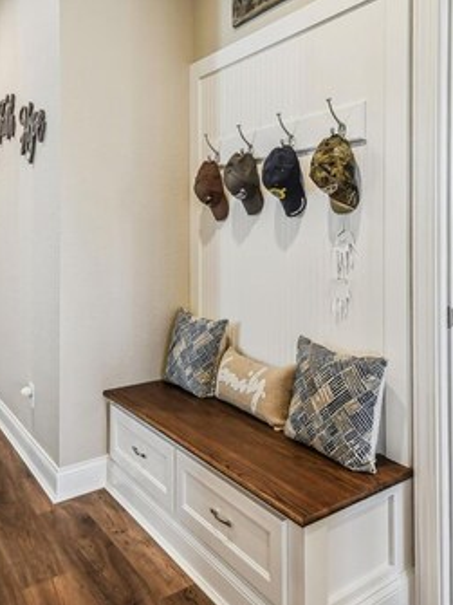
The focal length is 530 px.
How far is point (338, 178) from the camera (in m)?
1.754
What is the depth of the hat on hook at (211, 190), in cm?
239.5
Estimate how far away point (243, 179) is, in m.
2.201
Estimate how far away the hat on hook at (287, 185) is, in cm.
197.8
